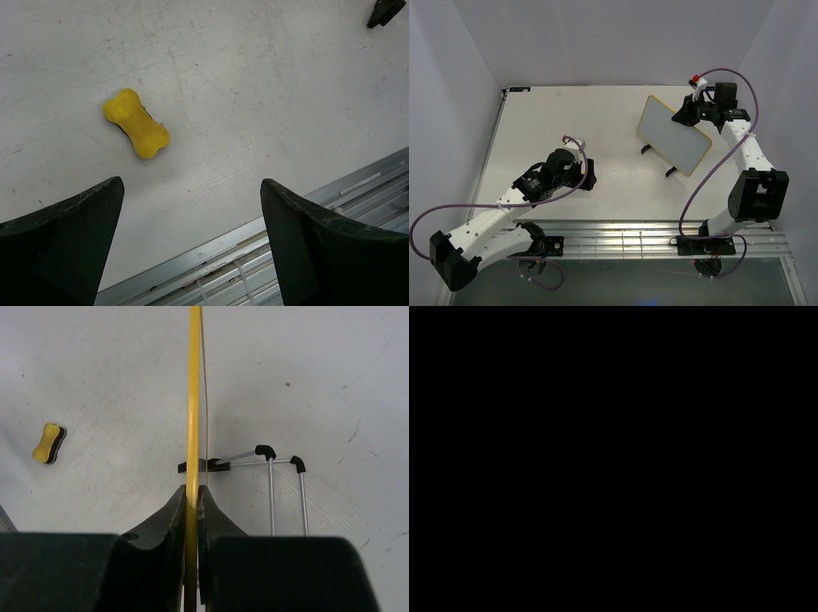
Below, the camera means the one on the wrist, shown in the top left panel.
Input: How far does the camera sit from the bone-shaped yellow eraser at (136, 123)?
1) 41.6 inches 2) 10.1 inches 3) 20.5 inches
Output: 2) 10.1 inches
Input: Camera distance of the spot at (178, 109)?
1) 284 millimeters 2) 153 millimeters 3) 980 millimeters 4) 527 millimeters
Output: 1) 284 millimeters
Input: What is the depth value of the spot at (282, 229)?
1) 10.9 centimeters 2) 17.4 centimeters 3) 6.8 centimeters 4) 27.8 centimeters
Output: 1) 10.9 centimeters
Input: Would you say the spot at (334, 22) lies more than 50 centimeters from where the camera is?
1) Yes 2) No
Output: 2) No
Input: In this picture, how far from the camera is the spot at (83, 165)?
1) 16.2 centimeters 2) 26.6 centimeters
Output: 2) 26.6 centimeters
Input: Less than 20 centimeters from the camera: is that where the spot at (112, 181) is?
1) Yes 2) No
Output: 1) Yes
